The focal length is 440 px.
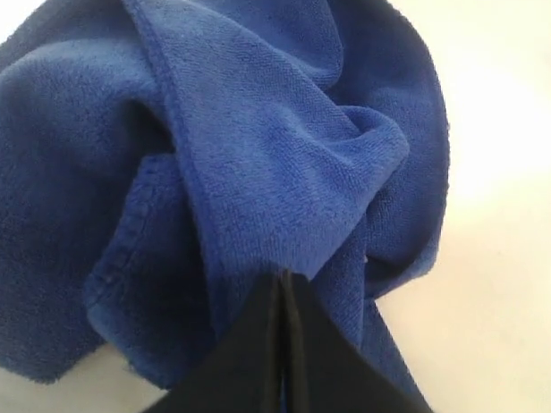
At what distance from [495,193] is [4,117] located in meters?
0.242

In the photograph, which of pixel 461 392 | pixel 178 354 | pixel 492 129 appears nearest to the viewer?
pixel 178 354

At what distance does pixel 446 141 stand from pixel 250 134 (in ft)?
0.344

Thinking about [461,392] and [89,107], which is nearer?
[89,107]

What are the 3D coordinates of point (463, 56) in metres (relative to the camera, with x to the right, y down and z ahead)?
(0.143, -0.114, 0.333)

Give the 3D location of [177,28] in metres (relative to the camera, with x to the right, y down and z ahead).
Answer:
(-0.031, -0.056, 0.137)

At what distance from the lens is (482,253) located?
8.92 inches

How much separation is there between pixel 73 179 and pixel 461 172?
209 mm

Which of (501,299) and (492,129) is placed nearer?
(501,299)

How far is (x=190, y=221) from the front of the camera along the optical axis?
124 millimetres

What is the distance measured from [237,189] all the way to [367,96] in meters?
0.117

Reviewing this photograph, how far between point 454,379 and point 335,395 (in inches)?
5.53

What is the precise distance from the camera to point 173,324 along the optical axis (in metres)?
0.130

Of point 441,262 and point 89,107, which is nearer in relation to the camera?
point 89,107

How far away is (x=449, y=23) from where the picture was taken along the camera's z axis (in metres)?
0.357

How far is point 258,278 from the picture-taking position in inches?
4.47

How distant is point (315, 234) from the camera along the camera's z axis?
0.128 metres

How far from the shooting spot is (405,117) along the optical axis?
20.3 centimetres

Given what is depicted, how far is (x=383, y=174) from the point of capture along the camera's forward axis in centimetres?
15.6

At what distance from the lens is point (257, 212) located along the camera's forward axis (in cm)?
12.1

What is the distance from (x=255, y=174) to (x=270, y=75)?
0.155ft

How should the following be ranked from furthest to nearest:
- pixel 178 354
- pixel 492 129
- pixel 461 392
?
pixel 492 129 → pixel 461 392 → pixel 178 354

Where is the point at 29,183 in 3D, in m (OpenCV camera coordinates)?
(-0.075, -0.007, 0.134)
